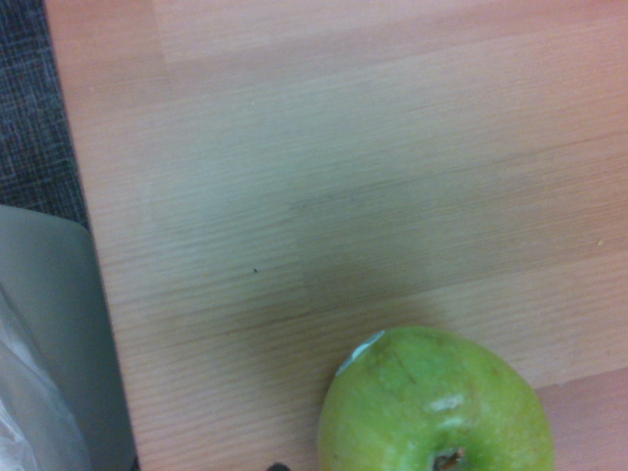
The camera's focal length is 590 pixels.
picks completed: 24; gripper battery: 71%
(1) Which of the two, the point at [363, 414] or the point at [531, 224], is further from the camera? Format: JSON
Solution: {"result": "point at [531, 224]"}
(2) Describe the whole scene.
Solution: The camera looks down on a light wooden surface with a green apple near the bottom edge, partly cut off by the frame. To the left, beyond the edge of the wood, there is a grey container with clear plastic in it, and dark woven-looking flooring above that.
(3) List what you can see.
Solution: Green apple, wooden tabletop, grey bin with clear plastic, dark floor
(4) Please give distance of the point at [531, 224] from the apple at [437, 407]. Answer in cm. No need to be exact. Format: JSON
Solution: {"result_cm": 10}
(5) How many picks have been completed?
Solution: 24 picks have been completed.
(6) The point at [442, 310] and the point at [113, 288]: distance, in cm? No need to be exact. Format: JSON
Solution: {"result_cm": 13}
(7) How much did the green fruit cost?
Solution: The photo doesn't show a price, so I can't tell what it cost.
